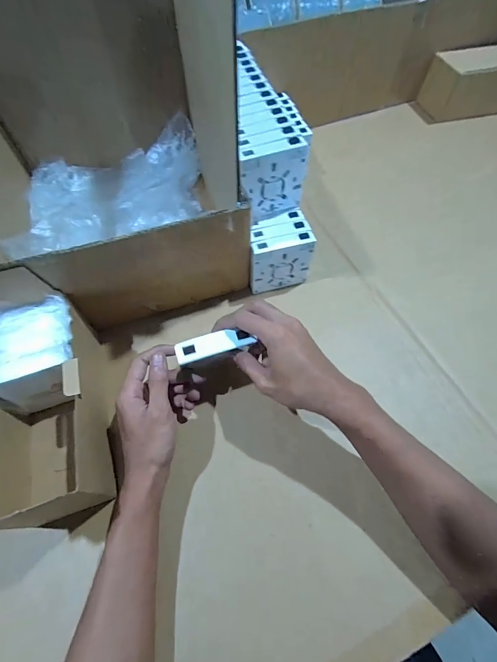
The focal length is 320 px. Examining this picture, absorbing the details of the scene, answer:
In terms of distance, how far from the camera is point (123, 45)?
17.90 inches

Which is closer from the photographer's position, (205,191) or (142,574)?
(142,574)

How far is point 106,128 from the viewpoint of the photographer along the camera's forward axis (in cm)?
52.3

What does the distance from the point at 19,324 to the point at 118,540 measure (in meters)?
0.24

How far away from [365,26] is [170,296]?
602 mm

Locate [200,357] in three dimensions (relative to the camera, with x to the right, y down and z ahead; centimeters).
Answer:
(-5.0, 2.7, 33.6)

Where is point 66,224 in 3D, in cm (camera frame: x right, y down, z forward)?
(-25.3, -14.9, 44.7)

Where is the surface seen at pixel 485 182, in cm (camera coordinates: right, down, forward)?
(41.0, -25.8, 55.6)

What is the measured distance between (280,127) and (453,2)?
53.6 cm

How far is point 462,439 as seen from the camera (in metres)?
0.38

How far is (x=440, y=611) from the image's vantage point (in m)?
0.30

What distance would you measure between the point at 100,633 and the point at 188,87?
66.0cm

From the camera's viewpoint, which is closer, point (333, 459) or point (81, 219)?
point (333, 459)

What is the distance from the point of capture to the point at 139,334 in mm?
452

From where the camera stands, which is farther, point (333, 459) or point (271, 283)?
point (271, 283)

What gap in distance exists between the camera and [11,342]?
334mm

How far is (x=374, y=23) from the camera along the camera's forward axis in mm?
571

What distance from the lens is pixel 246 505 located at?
347mm

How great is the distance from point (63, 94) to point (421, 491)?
0.67m

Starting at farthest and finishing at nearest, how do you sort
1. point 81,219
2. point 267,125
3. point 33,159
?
point 33,159 → point 81,219 → point 267,125

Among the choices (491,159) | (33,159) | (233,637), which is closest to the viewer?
(233,637)

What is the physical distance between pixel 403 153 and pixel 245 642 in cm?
76.2

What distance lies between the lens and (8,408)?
34.5 cm
